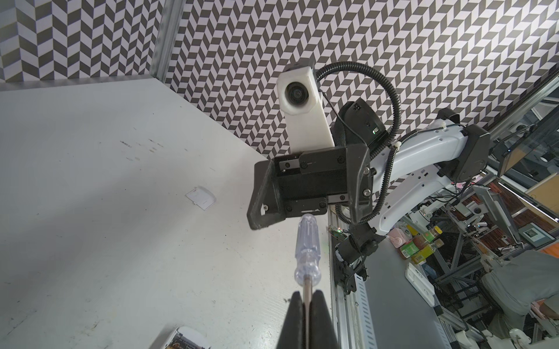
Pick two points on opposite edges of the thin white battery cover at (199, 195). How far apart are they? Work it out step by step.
Actual size: about 5.1 cm
Opposite edges: (193, 189), (211, 205)
Size in pixels = sqrt((211 - 193)^2 + (205 - 189)^2) = 24 px
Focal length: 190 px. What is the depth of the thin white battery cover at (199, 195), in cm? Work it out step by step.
Distance from the camera = focal length * actual size / size in pixels = 190 * 5.1 / 24 = 40.4 cm
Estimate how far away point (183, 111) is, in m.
0.599
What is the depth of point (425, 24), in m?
0.543
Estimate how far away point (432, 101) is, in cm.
63.5
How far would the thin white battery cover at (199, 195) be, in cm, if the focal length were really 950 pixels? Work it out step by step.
Distance from the camera = focal length * actual size / size in pixels = 950 * 5.1 / 24 = 201.9 cm
